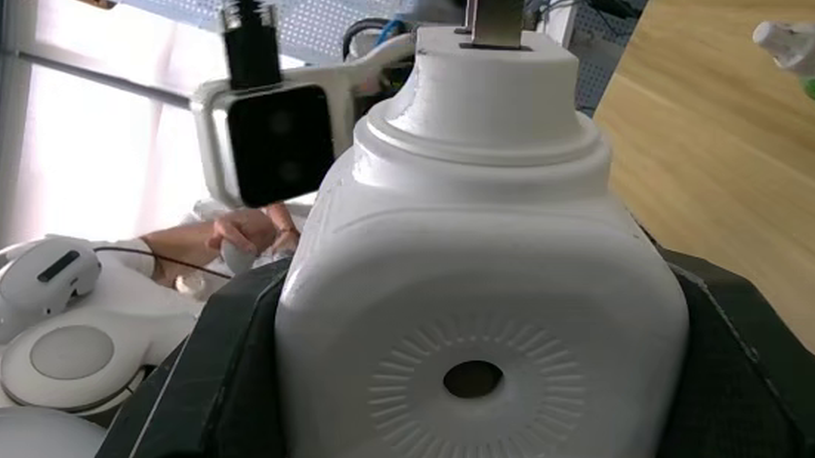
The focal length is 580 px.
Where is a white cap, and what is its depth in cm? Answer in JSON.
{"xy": [806, 48], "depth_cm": 32.0}
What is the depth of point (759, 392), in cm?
6.2
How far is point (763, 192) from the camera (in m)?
0.417
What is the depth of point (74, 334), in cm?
28.7
